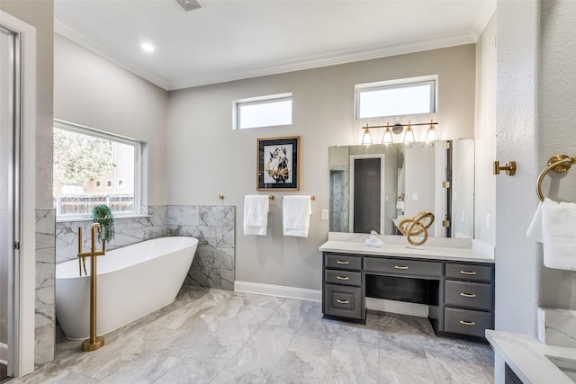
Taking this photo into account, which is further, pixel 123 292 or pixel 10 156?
pixel 123 292

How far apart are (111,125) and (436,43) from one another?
3.62m

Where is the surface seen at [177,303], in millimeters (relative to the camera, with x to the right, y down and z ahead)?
(-1247, 1263, 2945)

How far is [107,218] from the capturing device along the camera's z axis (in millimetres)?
2717

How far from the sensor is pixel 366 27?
245 centimetres

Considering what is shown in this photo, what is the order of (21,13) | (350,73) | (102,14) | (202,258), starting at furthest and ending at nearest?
(202,258)
(350,73)
(102,14)
(21,13)

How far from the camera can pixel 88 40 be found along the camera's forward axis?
2.65 metres

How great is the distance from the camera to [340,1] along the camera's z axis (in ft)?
6.95

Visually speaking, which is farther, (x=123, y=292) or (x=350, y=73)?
(x=350, y=73)

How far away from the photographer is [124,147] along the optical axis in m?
3.32

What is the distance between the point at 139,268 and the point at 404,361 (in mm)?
2346

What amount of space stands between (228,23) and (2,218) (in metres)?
2.32

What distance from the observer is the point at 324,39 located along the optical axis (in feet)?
8.69

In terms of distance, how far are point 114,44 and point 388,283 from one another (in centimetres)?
385

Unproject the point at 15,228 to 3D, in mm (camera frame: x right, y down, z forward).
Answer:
(-1807, 245, 1728)

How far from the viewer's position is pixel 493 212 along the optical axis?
6.97ft

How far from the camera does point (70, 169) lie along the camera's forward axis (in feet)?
8.82

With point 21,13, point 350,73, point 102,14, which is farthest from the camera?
point 350,73

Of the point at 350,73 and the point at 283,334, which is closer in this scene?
the point at 283,334

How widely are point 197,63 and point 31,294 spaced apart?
271 centimetres

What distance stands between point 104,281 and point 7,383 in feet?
2.42

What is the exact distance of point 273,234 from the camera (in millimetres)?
3238

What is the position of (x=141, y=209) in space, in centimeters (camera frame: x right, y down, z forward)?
(-195, 23, 347)
